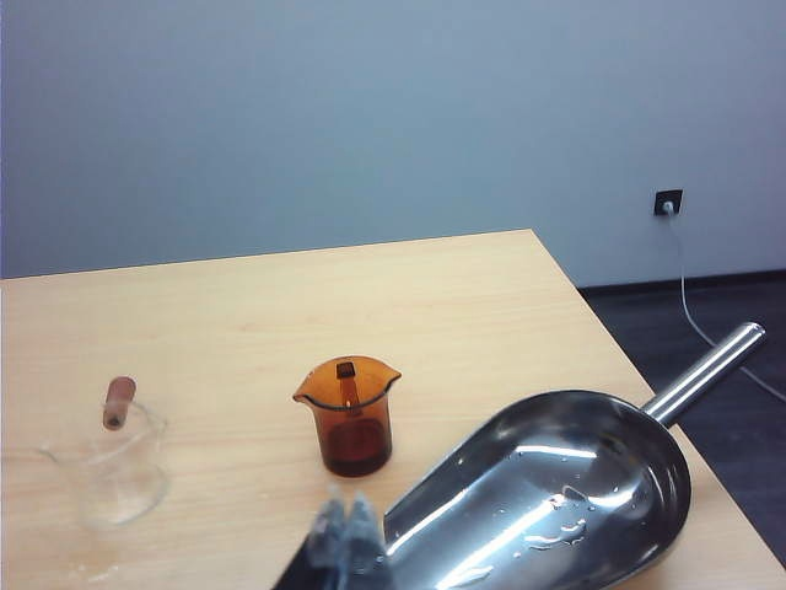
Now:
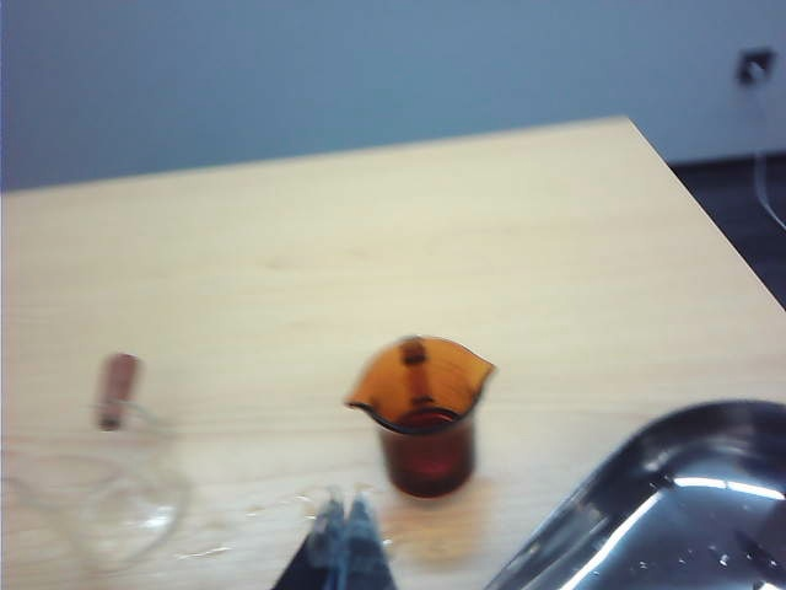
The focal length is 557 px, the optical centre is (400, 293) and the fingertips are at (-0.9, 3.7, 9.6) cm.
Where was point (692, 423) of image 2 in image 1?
[533, 409]
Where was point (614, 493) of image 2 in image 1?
[479, 457]
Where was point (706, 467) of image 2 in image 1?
[542, 439]
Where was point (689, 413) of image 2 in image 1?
[531, 400]
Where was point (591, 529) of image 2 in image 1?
[462, 481]
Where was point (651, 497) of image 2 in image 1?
[503, 459]
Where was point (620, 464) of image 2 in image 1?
[484, 436]
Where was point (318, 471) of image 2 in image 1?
[272, 464]
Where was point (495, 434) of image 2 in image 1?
[408, 437]
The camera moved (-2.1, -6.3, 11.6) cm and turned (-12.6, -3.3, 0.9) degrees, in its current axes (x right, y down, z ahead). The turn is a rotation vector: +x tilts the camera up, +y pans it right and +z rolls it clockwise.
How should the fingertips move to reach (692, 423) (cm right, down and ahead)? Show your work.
In image 1: (533, 409)
Lens distortion: small
Without the rotation = (533, 409) rotated by (12.6, 3.3, -0.9) degrees = (565, 283)
Parallax in y = 283 − 423 = -140 px
Pixels from centre = 283 − 293 = -10 px
Depth = (focal length × move down − pixels from centre × move ahead) / parallax = (557 × (-6.3) − (-10) × 11.6) / (-140) = (-3509.1 − (-116)) / (-140) = -3393.1 / (-140) = 24.2 cm
Right of the camera = (x − centre x) × depth / focal length = (692 − 400) × 24.2 / 557 = 12.7 cm
Down from the camera = (y − centre y) × depth / focal length = (423 − 293) × 24.2 / 557 = 5.6 cm
From the fingertips = (right, down, depth) − fingertips = (12.7, 5.6, 24.2) − (-0.9, 3.7, 9.6) = (13.6, 1.9, 14.6) cm
Would the fingertips close on that exact spot? no
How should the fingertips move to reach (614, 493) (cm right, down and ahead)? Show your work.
In image 1: (479, 457)
Lens distortion: small
Without the rotation = (479, 457) rotated by (12.6, 3.3, -0.9) degrees = (510, 330)
Parallax in y = 330 − 493 = -163 px
Pixels from centre = 330 − 293 = 37 px
Depth = (focal length × move down − pixels from centre × move ahead) / parallax = (557 × (-6.3) − 37 × 11.6) / (-163) = (-3509.1 − 429.2) / (-163) = -3938.3 / (-163) = 24.2 cm
Right of the camera = (x − centre x) × depth / focal length = (614 − 400) × 24.2 / 557 = 9.3 cm
Down from the camera = (y − centre y) × depth / focal length = (493 − 293) × 24.2 / 557 = 8.7 cm
From the fingertips = (right, down, depth) − fingertips = (9.3, 8.7, 24.2) − (-0.9, 3.7, 9.6) = (10.2, 5.0, 14.6) cm
Would the fingertips close on that exact spot? no
